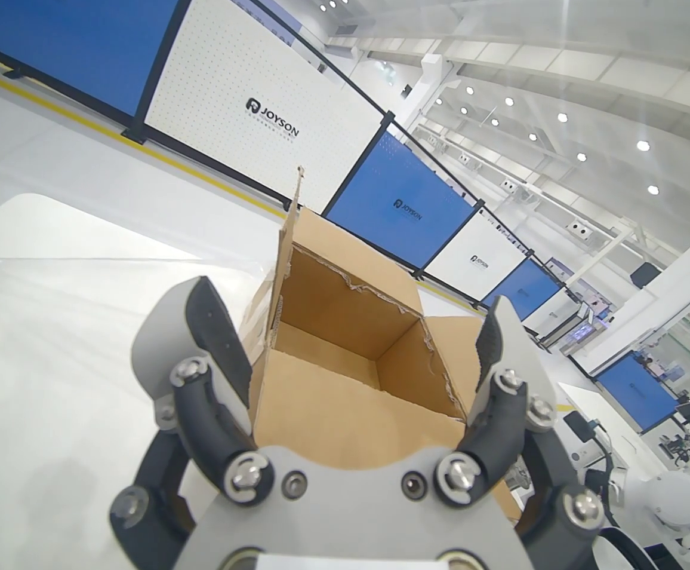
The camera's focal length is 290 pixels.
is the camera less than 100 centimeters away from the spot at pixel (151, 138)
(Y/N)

N

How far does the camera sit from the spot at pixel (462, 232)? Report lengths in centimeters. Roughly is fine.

321 centimeters

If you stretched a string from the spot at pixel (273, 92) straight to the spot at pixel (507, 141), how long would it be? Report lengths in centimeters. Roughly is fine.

940 centimeters

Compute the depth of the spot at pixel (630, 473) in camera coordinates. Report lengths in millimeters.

403 millimeters

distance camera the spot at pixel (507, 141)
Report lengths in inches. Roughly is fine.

344 inches

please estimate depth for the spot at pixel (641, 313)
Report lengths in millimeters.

5152 millimeters

